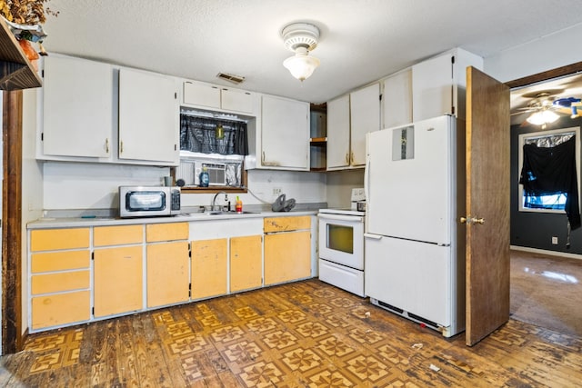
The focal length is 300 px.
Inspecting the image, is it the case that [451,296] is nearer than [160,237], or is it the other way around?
[451,296]

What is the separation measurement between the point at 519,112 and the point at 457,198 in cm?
371

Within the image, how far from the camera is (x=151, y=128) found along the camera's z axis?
9.93 ft

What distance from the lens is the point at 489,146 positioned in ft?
7.64

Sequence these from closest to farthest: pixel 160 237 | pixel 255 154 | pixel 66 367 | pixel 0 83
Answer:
pixel 0 83 < pixel 66 367 < pixel 160 237 < pixel 255 154

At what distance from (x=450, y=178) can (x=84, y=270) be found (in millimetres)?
3086

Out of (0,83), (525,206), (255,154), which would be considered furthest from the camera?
(525,206)

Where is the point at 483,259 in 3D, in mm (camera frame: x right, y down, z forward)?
(1468, 500, 2260)

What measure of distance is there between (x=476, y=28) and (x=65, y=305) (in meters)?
3.93

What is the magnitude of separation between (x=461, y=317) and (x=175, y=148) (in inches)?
122

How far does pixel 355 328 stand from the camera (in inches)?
96.4

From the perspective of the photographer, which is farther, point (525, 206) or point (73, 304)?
point (525, 206)

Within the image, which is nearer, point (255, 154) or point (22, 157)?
point (22, 157)

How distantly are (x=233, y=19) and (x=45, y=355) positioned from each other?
2710 millimetres

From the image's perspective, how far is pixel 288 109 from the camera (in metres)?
3.93

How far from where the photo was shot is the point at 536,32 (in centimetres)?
227

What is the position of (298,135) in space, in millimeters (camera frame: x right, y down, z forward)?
(104, -786, 3996)

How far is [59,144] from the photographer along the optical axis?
2.62 metres

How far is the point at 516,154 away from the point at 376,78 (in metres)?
4.21

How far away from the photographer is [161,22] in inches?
85.7

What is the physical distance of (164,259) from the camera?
9.31 ft

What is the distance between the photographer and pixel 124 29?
2.28 metres

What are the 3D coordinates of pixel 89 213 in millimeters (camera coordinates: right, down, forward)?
(-2023, 201, 2973)
